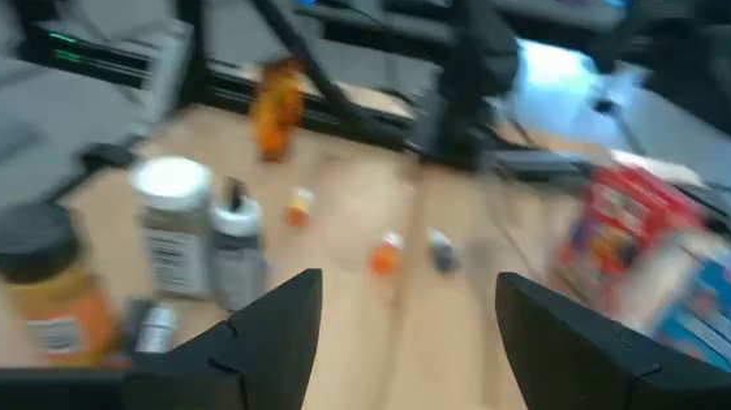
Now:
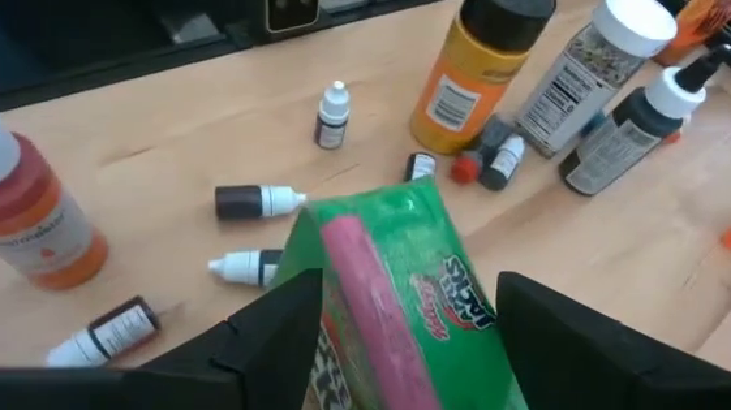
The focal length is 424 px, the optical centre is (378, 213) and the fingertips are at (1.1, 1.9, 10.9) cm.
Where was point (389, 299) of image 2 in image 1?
out of view
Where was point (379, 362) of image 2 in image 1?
out of view
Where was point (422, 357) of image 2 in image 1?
out of view
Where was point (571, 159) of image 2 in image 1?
[218, 292]
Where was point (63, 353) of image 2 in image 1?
out of view
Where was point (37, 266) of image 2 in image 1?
out of view
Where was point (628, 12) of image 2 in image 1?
[158, 182]
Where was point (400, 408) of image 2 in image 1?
out of view
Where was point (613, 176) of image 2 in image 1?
[253, 288]
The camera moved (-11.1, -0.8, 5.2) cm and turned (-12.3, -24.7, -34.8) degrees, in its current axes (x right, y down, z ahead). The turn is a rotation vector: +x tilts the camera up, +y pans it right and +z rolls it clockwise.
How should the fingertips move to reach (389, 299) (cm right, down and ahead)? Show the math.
In image 1: out of view, so can't triangulate
Estimated depth ~ 9.9 cm
Right of the camera = (x - centre x) * depth / focal length = (389 - 378) * 9.9 / 424 = 0.3 cm
Down from the camera = (y - centre y) * depth / focal length = (299 - 213) * 9.9 / 424 = 2.0 cm
From the fingertips = (right, down, depth) - fingertips = (0.3, 2.0, 9.9) - (1.1, 1.9, 10.9) = (-0.8, 0.1, -1.0) cm
Between the fingers? yes
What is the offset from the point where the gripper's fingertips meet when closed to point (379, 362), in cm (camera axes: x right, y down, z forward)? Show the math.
In image 1: out of view, so can't triangulate
Estimated depth ~ 9.3 cm
Right of the camera = (x - centre x) * depth / focal length = (379 - 378) * 9.3 / 424 = 0.0 cm
Down from the camera = (y - centre y) * depth / focal length = (362 - 213) * 9.3 / 424 = 3.3 cm
From the fingertips = (right, down, depth) - fingertips = (0.0, 3.3, 9.3) - (1.1, 1.9, 10.9) = (-1.1, 1.4, -1.6) cm
Between the fingers? yes
